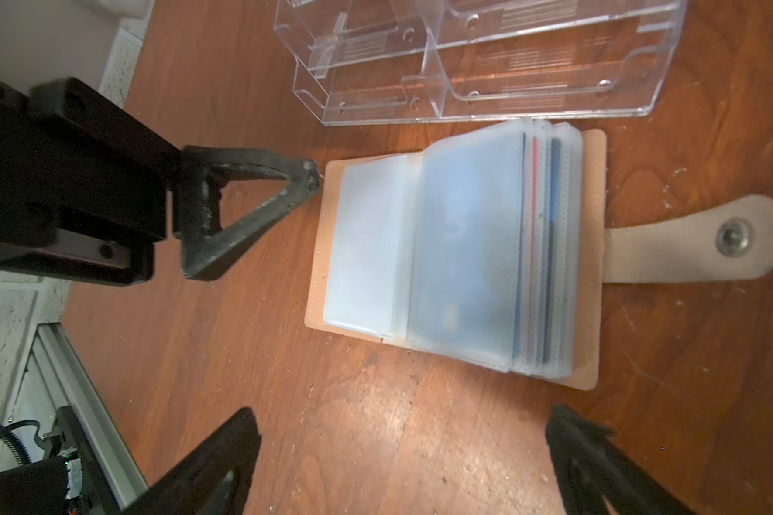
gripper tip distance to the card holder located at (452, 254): 66 mm.
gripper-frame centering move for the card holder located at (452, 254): 20 mm right / 31 mm up.
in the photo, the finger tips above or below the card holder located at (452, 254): Below.
